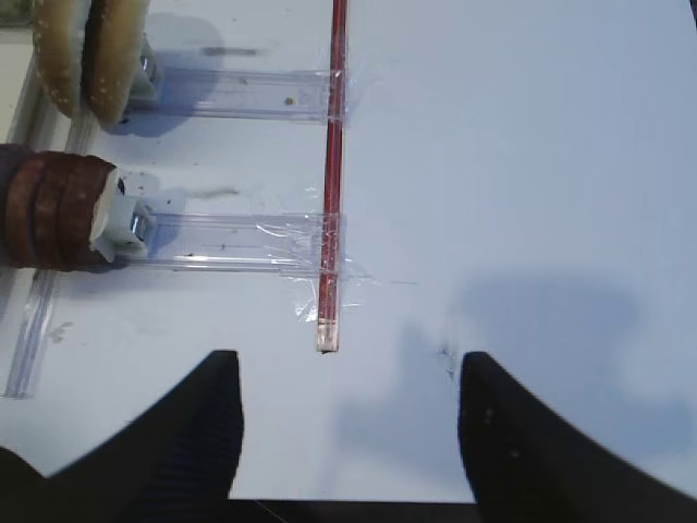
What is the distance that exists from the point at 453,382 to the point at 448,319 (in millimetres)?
36

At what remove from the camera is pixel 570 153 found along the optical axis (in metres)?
0.358

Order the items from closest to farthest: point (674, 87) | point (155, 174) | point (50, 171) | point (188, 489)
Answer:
point (188, 489)
point (50, 171)
point (155, 174)
point (674, 87)

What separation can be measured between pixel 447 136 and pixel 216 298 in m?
0.184

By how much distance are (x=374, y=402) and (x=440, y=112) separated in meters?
0.198

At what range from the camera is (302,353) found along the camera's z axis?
305 mm

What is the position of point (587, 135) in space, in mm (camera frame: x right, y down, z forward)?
(160, -74, 363)

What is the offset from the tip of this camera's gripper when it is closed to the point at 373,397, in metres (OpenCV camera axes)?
(0.012, 0.052, 0.178)

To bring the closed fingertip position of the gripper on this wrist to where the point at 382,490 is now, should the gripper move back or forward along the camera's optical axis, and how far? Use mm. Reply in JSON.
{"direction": "forward", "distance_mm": 161}

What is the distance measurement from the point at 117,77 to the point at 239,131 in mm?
86

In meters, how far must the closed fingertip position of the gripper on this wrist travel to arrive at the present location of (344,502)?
0.188

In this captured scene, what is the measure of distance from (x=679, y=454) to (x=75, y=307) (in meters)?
0.347

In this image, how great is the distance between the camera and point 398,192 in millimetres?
344

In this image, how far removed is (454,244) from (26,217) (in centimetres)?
23.5

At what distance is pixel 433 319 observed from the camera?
1.030 ft

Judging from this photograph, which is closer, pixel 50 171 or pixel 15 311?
pixel 50 171

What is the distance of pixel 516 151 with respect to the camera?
1.171ft

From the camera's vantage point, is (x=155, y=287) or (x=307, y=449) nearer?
(x=307, y=449)

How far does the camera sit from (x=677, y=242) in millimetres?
336

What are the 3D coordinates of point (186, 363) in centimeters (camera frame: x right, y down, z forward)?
(-9.3, 6.7, 30.1)

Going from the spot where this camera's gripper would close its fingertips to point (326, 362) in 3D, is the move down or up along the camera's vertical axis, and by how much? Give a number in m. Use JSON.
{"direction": "down", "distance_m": 0.034}

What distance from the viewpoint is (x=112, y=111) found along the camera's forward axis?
0.305 meters

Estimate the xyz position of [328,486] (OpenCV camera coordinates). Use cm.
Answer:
(-1.2, 12.6, 28.0)

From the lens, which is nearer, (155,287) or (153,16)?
(155,287)

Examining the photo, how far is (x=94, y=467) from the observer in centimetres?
7.3

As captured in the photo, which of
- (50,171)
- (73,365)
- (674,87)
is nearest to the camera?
(50,171)

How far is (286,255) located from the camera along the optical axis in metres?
0.326
